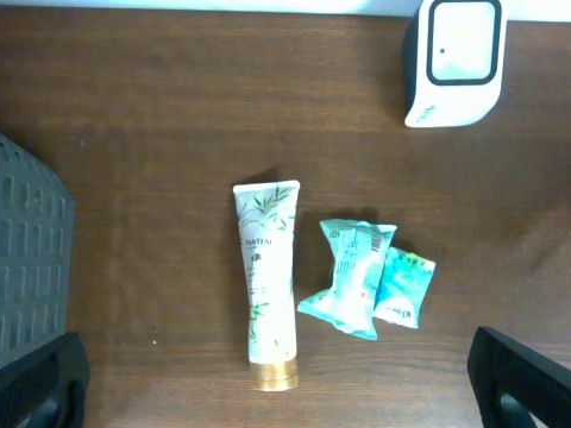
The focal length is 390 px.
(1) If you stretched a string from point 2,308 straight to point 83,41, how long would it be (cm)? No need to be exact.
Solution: Approximately 33 cm.
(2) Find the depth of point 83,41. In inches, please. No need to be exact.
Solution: Close to 18 in.
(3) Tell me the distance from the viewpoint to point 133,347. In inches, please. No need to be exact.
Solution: That's 16 in.
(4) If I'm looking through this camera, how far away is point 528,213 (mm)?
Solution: Roughly 450 mm from the viewpoint.
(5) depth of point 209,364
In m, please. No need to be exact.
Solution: I'd say 0.42 m.
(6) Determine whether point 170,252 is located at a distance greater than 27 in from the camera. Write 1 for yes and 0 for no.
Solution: 0
